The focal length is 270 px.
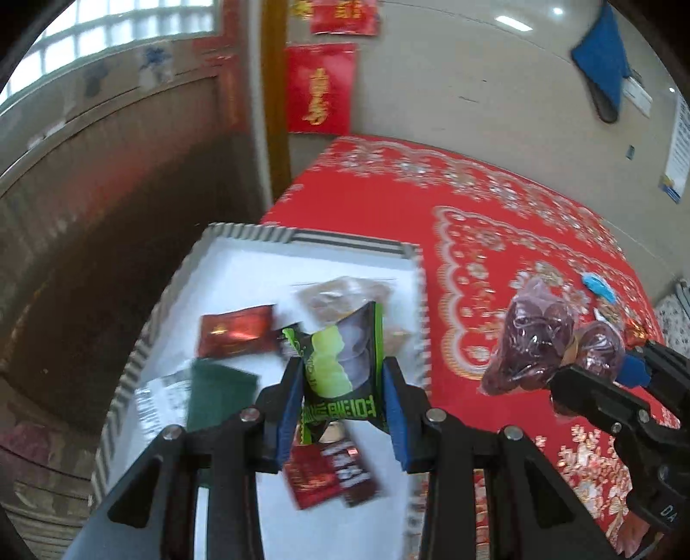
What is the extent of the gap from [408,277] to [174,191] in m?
0.429

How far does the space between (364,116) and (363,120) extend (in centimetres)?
1.1

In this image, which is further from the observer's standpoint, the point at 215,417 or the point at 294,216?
the point at 294,216

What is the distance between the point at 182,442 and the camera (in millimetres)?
62

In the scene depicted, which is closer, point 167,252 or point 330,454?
point 330,454

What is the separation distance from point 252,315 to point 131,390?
0.413ft

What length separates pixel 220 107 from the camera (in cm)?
40.8

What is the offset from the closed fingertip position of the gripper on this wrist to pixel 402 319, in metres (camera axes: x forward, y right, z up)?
(0.103, 0.056, 0.013)

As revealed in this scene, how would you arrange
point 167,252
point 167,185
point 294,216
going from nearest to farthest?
point 294,216 → point 167,185 → point 167,252

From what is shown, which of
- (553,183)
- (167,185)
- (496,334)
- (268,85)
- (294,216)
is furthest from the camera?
(553,183)

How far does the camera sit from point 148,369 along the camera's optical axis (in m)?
0.176

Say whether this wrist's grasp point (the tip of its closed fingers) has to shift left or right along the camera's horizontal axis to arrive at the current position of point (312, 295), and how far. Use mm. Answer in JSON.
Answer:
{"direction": "left", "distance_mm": 22}

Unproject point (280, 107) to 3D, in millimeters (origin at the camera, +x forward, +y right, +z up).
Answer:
(547, -157, 492)

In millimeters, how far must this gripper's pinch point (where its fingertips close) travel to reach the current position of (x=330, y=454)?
79

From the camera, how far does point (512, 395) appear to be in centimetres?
19.4

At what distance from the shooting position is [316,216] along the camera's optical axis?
1.105 ft

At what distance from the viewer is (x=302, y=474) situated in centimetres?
14.8

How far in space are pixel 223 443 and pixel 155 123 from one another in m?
0.467

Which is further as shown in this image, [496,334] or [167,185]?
[167,185]

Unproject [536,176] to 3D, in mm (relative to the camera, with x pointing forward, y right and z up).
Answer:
(536, 550, 336)

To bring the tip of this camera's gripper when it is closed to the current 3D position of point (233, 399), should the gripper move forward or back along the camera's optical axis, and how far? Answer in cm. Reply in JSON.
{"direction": "forward", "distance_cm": 3.5}

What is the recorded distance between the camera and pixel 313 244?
0.877 feet

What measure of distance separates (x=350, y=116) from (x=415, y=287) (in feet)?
1.856

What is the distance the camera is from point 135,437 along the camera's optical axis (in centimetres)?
14.5

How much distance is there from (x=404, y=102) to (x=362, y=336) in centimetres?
65.6

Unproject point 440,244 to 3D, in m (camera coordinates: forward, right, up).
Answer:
(0.315, 0.126, 0.065)

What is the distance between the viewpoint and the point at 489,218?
14.74 inches
